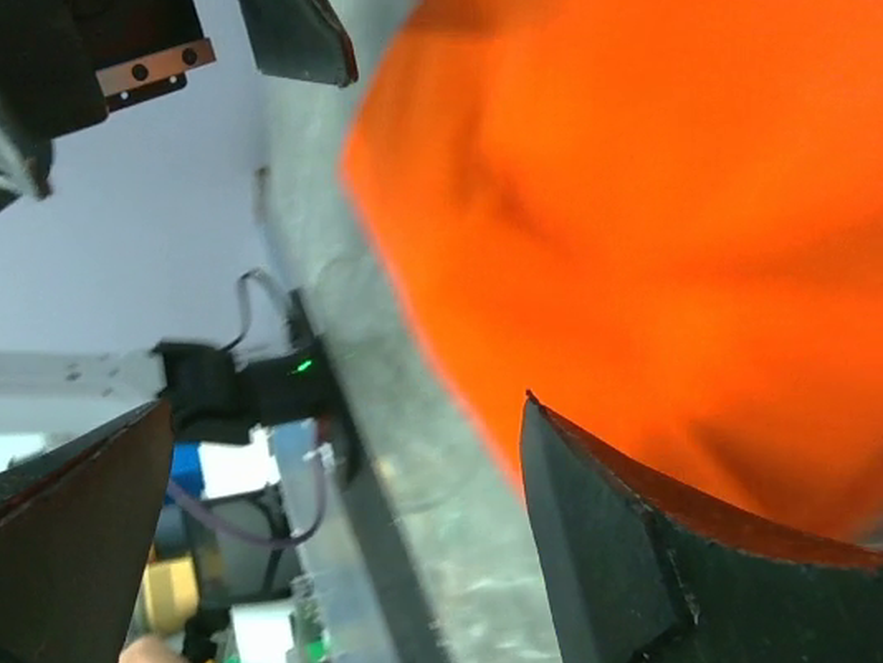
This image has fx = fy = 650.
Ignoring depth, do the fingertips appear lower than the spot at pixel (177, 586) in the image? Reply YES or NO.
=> NO
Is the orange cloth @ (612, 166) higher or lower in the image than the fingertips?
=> higher
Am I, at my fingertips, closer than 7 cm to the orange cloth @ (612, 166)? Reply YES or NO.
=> NO
